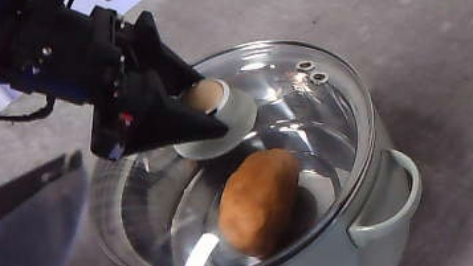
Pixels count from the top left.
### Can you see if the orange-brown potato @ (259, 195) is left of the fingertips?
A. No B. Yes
B

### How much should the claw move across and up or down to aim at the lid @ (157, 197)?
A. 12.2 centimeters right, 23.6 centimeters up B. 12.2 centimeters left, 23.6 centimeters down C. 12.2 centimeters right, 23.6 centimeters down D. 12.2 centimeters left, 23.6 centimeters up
B

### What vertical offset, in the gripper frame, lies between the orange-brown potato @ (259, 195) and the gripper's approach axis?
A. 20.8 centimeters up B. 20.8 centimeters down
B

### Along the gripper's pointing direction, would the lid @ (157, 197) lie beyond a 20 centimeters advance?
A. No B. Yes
B

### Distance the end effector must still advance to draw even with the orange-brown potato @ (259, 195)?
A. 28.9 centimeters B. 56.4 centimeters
A

